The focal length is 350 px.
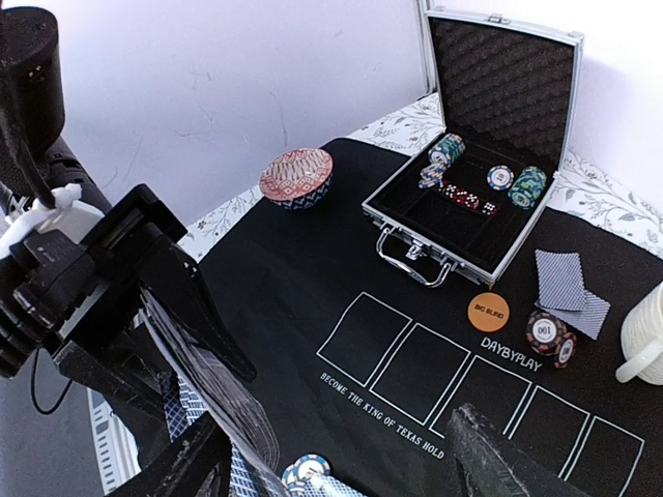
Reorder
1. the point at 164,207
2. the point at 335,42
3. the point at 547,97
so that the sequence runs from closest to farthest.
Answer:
the point at 164,207 < the point at 547,97 < the point at 335,42

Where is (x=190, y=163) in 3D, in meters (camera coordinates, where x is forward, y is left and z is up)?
(0.594, 0.260, 0.152)

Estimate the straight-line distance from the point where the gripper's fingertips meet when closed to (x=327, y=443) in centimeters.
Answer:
27.8

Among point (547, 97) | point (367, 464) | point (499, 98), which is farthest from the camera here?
point (499, 98)

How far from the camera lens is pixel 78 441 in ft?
1.235

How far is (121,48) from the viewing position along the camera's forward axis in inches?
16.33

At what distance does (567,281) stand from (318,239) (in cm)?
33.6

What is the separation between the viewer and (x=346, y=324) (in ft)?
1.339

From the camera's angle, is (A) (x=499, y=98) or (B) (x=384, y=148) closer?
(A) (x=499, y=98)

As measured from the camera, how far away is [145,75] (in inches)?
18.16

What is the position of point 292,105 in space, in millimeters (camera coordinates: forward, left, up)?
(622, 76, 265)

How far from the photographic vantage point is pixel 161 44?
443 mm

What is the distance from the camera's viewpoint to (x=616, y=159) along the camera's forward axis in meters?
0.410

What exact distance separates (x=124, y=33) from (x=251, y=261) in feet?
1.345

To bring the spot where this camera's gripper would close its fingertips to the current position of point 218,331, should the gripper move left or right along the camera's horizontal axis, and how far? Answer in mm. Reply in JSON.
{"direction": "left", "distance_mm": 53}

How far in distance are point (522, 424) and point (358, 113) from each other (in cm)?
62.6

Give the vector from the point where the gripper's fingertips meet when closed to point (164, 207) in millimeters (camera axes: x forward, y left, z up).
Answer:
(61, 82, 71)

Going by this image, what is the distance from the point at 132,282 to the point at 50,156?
8.7cm

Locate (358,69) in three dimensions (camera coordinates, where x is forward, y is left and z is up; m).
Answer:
(0.635, -0.050, 0.348)

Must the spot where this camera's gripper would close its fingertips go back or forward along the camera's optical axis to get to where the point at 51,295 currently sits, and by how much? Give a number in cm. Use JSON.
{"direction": "back", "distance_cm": 2.8}

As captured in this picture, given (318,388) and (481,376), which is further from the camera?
(318,388)

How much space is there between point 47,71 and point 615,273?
54.5cm

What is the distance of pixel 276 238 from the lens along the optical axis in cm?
52.1

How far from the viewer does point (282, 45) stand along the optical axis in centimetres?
53.8

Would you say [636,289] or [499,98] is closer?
[636,289]

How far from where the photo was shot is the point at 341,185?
0.555 m

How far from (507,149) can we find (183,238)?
1.793 ft
